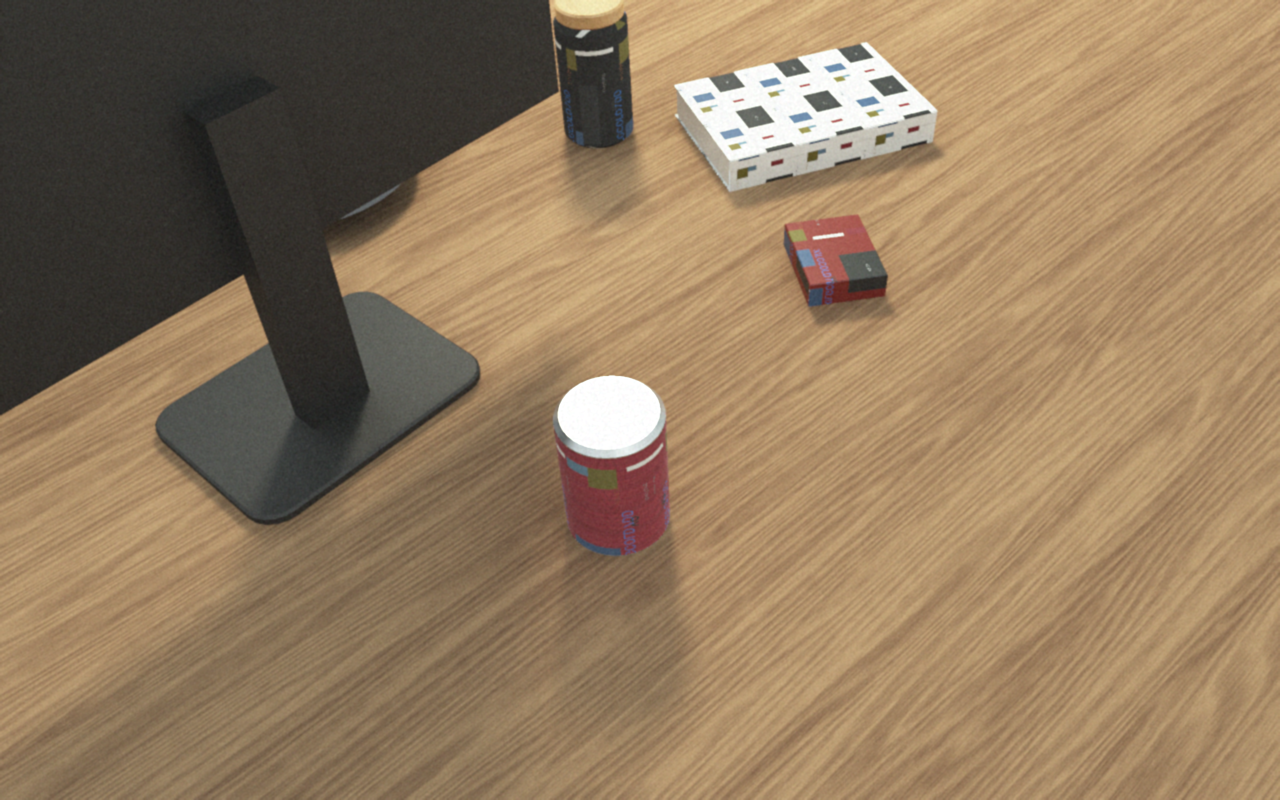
Could you tell me how far apart the can at [613, 464] and the monitor at [235, 183] really are? Measure in inches. Use a full sentence.
Between the can at [613, 464] and the monitor at [235, 183], the distance is 11.9 in.
Could you tell me how far apart the book at [802, 115] and the box at [834, 260] really are? Measure in inches. Use a full sentence.
Between the book at [802, 115] and the box at [834, 260], the distance is 8.5 in.
Could you tell me how far apart the spot at pixel [695, 8] and the spot at pixel [824, 70] really are? Measure in inches. Use a full sentence.
Between the spot at pixel [695, 8] and the spot at pixel [824, 70], the distance is 10.1 in.
